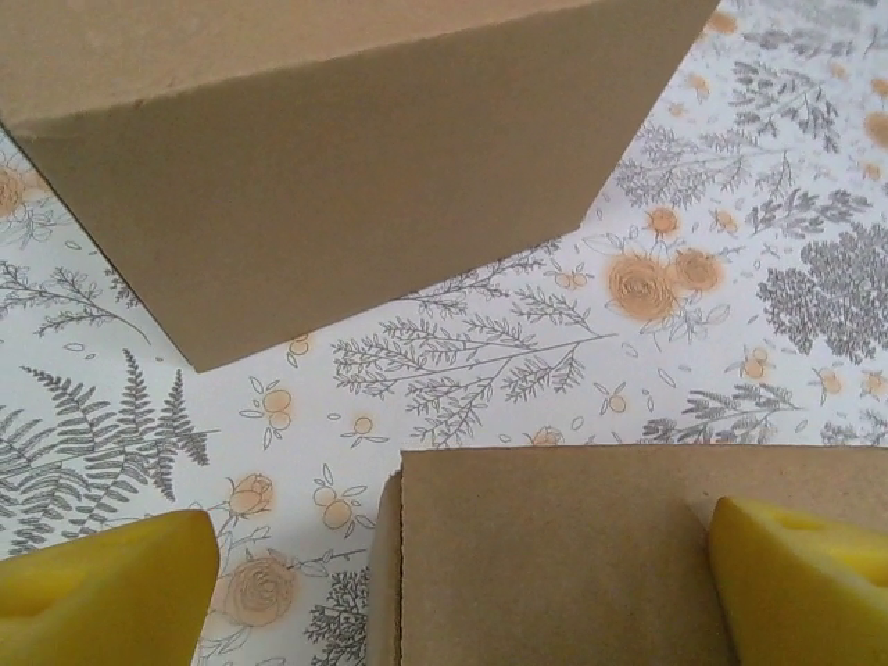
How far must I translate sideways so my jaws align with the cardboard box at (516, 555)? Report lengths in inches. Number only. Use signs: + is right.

+0.4

